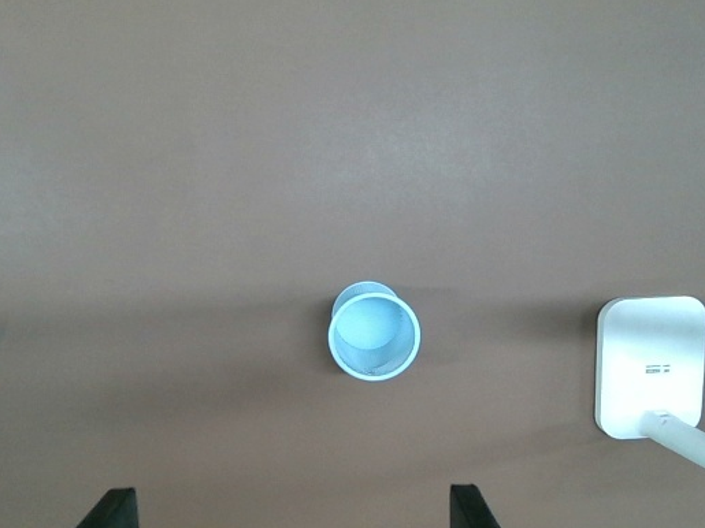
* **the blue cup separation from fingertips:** 43.3 centimeters
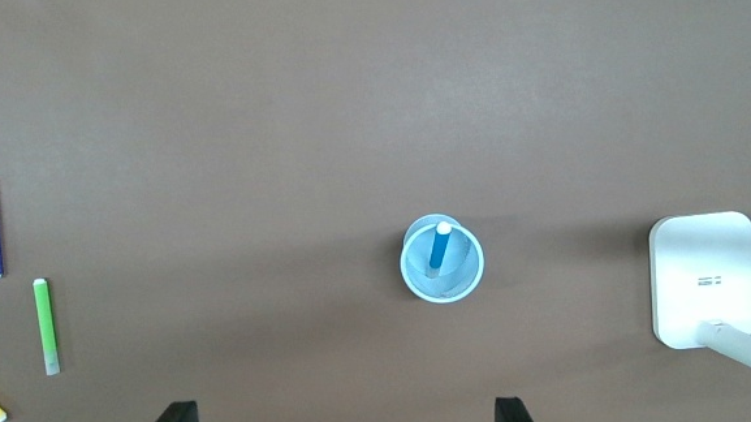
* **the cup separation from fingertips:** 44.0 centimeters
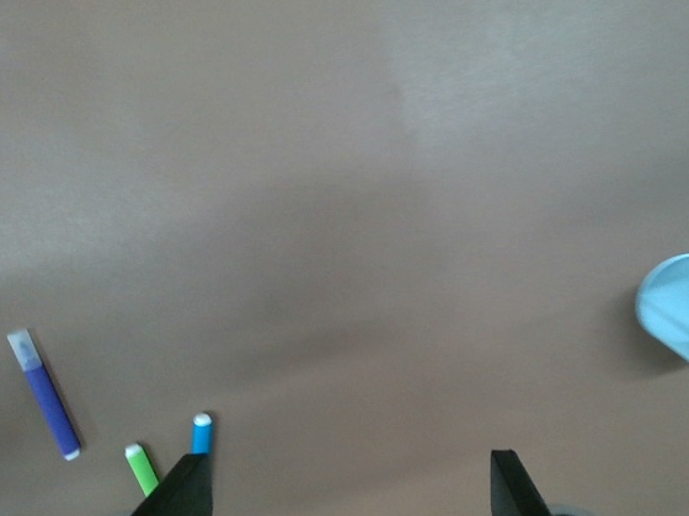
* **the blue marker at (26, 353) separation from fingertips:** 41.8 centimeters
